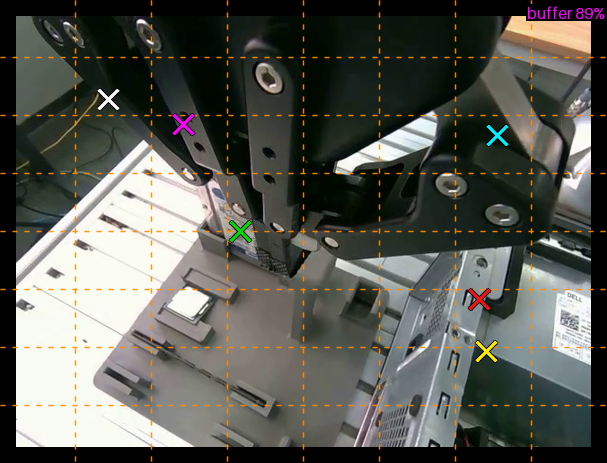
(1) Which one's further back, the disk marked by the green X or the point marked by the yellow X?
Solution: The disk marked by the green X
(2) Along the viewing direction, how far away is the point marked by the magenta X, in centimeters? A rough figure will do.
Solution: 9 cm
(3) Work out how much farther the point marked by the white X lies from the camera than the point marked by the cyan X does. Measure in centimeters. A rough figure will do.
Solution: 3 cm
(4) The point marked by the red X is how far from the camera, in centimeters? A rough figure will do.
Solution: 20 cm
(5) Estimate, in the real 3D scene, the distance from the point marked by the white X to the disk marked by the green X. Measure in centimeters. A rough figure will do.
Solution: 24 cm
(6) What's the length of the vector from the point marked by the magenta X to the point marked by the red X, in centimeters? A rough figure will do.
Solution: 18 cm
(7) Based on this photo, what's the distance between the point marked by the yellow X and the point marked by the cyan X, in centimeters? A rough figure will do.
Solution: 17 cm
